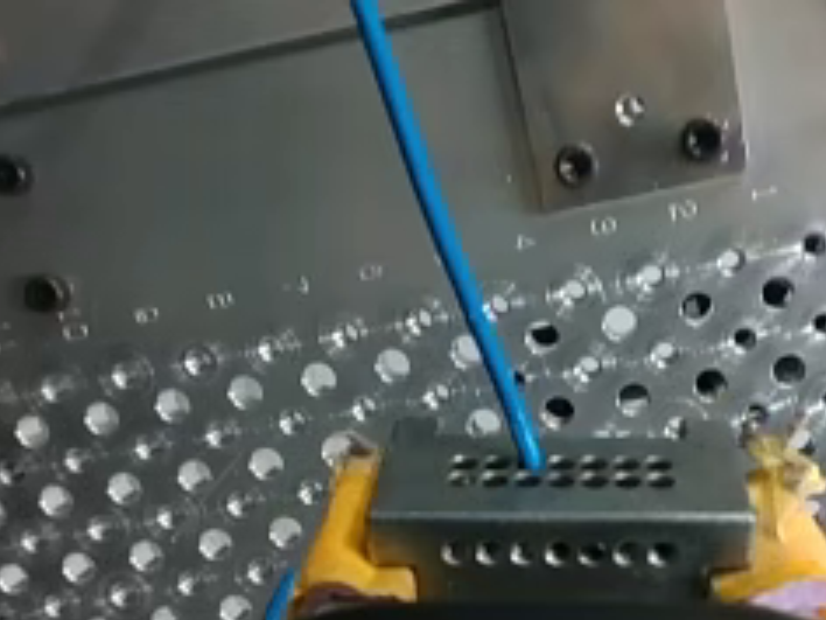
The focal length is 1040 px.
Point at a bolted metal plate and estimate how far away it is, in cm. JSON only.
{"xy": [614, 85], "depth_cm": 24.8}
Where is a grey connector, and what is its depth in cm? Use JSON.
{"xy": [554, 478], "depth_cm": 12.4}
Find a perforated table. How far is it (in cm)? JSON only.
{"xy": [82, 527], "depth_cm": 29.1}
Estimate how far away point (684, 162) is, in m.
0.250
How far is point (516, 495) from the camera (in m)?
0.121
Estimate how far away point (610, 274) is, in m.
0.264
